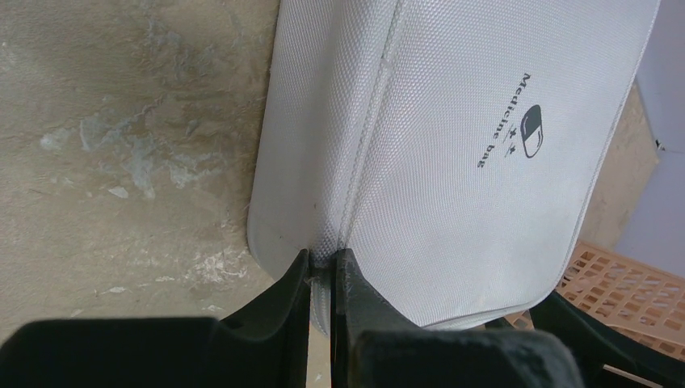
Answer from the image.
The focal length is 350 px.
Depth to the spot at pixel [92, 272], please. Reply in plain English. Maybe 16.8 centimeters.
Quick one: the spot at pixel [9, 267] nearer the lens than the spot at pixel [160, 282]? Yes
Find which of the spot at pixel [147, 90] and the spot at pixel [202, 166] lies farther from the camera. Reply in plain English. The more distant is the spot at pixel [202, 166].
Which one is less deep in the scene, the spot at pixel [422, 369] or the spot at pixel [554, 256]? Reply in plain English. That would be the spot at pixel [422, 369].
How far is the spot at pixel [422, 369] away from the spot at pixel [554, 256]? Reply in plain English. About 27.2 centimeters.
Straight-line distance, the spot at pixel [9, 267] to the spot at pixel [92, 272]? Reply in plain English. Close to 2.9 centimeters.
